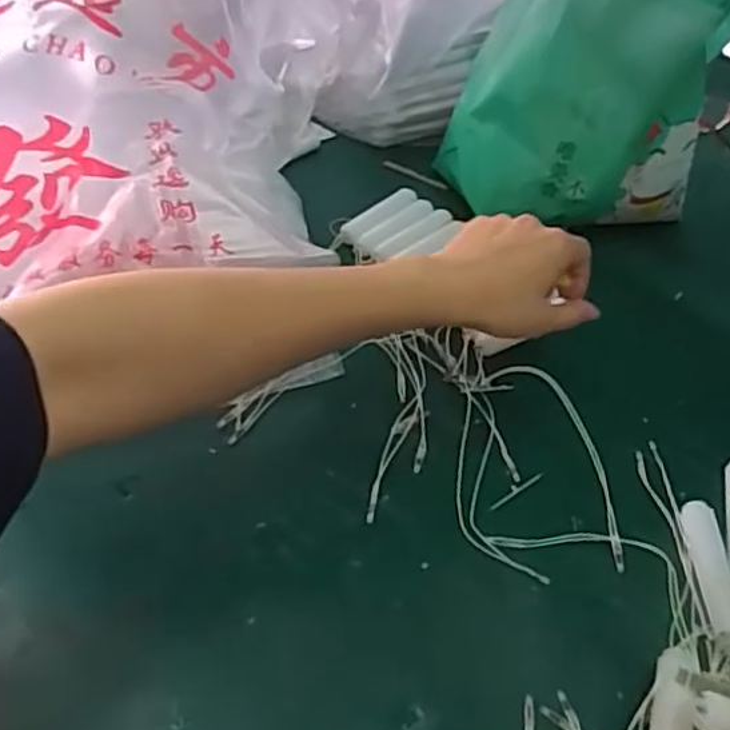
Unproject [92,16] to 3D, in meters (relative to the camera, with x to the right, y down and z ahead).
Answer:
(-0.150, -0.195, 0.460)

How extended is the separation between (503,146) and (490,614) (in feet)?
1.330

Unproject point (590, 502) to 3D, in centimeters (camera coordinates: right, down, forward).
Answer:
(13.6, 8.3, 45.8)

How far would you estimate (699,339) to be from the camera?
23.52 inches

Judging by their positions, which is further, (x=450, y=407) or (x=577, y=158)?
(x=577, y=158)

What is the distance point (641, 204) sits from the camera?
0.670m

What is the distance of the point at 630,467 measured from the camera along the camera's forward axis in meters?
0.487

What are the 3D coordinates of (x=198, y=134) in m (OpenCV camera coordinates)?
(-0.110, -0.154, 0.542)

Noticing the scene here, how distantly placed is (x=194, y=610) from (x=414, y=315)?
184mm

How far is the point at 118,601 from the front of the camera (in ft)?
1.274

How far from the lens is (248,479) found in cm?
45.7

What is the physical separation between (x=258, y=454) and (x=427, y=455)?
4.03 inches

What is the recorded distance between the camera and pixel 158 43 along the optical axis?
47.6 cm

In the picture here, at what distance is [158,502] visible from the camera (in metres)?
0.437

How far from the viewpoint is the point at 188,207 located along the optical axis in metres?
0.490

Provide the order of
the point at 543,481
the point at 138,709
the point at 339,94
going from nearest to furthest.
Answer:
the point at 138,709, the point at 543,481, the point at 339,94

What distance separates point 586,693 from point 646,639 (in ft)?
0.162

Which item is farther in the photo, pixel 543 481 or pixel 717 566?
pixel 543 481

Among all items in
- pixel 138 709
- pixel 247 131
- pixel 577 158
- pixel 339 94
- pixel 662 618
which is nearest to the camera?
pixel 138 709

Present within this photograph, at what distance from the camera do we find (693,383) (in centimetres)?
55.6

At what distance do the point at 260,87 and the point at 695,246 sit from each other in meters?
0.414
